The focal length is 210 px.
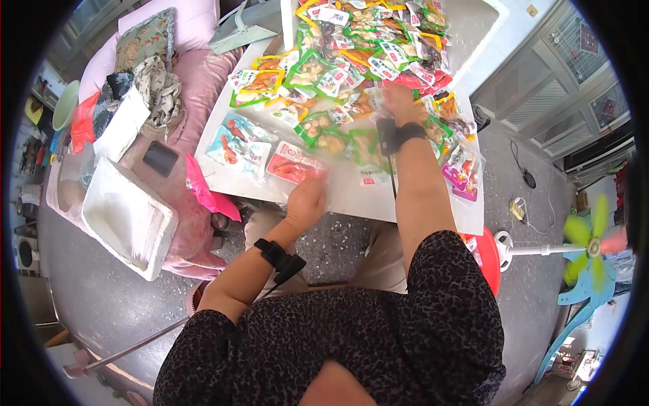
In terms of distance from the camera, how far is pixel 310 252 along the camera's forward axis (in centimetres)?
87.2

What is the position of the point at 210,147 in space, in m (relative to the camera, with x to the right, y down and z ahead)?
(-0.284, -0.136, 0.439)

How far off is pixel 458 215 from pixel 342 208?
308 millimetres

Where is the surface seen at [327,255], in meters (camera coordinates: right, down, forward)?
(0.008, 0.222, 0.876)

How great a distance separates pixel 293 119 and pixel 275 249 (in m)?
0.296

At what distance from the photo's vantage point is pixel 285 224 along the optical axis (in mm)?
387

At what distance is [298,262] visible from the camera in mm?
397

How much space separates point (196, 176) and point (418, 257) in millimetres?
483

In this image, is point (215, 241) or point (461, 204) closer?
point (461, 204)

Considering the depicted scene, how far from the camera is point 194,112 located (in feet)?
1.637

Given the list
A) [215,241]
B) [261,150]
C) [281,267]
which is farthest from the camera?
[215,241]

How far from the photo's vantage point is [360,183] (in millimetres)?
433

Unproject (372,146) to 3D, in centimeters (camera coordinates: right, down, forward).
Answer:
(10.8, -13.1, 46.1)

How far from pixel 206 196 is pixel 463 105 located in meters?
0.811

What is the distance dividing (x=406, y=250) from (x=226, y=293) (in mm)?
282

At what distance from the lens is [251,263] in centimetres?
31.4

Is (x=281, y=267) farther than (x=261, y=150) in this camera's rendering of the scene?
No

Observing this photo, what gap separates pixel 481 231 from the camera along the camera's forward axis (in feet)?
1.496

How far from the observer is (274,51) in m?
0.490

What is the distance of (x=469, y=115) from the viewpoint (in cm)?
51.1

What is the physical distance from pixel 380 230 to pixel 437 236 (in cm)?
33.5

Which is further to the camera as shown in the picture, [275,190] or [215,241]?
[215,241]

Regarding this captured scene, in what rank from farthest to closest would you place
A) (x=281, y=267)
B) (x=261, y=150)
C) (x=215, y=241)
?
(x=215, y=241)
(x=261, y=150)
(x=281, y=267)
